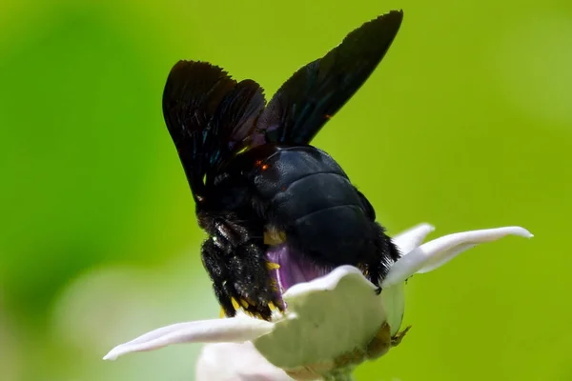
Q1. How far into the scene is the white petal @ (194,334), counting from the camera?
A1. Its depth is about 15 centimetres.

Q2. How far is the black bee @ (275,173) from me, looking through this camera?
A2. The camera is 16 centimetres from the black bee @ (275,173).

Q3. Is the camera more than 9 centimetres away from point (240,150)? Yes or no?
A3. yes

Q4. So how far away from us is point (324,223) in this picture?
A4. Around 15 centimetres.

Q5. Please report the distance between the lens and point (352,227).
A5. Approximately 15 centimetres.

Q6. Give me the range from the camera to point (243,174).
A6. It's about 16 centimetres away.

